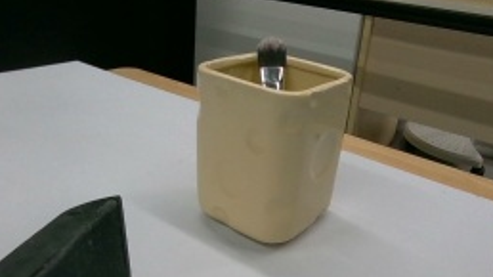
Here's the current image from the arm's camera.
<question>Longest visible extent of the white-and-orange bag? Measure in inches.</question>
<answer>Not in view</answer>
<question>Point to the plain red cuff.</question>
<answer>Not in this picture</answer>
